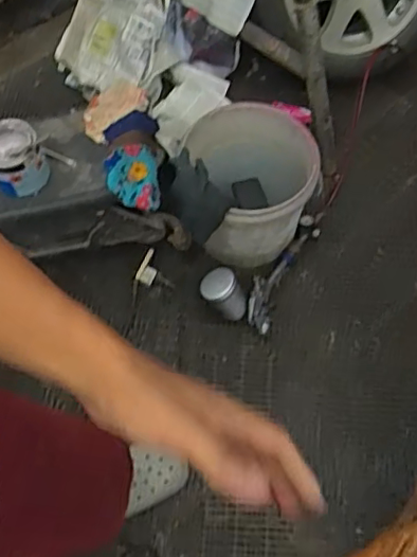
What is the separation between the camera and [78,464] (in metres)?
0.682

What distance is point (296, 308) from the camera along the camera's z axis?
4.687ft

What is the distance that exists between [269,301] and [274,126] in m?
0.390

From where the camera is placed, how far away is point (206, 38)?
5.000 feet

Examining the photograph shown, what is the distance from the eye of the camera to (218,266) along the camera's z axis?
142.8 cm

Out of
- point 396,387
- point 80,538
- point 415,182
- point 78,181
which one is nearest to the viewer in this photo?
point 80,538

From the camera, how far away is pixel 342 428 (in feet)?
4.373

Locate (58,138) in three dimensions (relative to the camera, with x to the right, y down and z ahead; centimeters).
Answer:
(-31.0, -29.1, 125.9)

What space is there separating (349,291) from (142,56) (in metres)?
0.782

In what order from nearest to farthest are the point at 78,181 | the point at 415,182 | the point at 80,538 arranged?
the point at 80,538
the point at 78,181
the point at 415,182

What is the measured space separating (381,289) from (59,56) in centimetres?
107.1

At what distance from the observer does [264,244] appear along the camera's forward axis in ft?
4.446

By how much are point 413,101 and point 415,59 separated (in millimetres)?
117

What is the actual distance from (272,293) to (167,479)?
444 mm

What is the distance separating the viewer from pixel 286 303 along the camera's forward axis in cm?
143.1

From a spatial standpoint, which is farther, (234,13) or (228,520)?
(234,13)

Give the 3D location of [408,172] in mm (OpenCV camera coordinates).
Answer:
(527, -279, 1561)

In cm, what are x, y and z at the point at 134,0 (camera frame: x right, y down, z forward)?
(-19.8, -73.5, 154.6)

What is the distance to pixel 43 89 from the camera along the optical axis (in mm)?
1717

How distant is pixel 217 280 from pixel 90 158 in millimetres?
378

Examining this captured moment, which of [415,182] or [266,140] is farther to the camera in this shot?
[415,182]

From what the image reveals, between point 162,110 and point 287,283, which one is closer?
point 287,283

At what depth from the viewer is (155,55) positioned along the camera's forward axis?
1476mm
